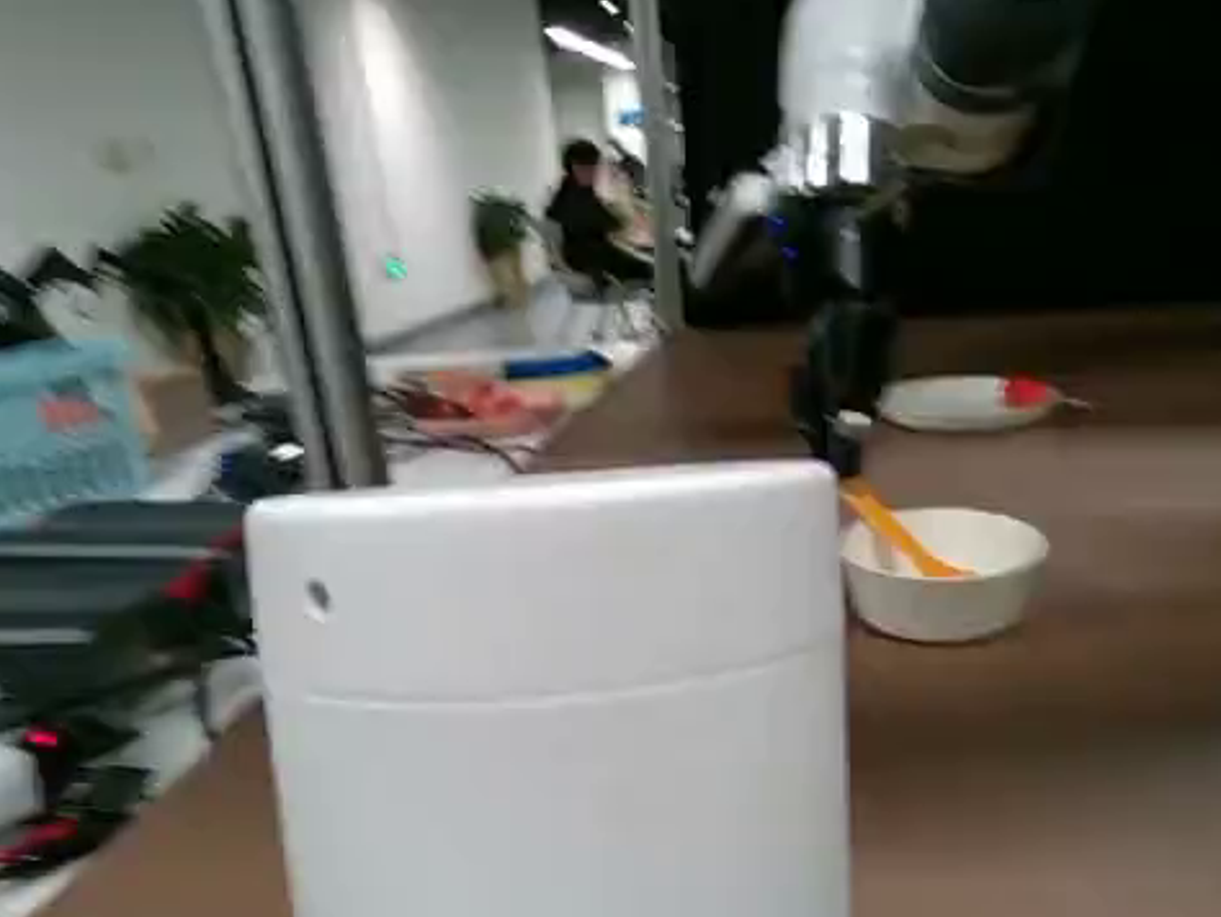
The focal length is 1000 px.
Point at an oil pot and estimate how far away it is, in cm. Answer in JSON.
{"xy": [560, 830], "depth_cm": 8.1}
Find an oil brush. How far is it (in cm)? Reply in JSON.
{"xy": [897, 534], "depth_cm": 62.3}
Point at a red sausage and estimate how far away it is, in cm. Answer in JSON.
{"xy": [1026, 387], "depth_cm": 104.9}
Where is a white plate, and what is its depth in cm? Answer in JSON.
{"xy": [962, 403], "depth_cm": 104.9}
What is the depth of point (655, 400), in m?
1.26
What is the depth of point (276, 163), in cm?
55.6
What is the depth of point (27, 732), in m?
0.54
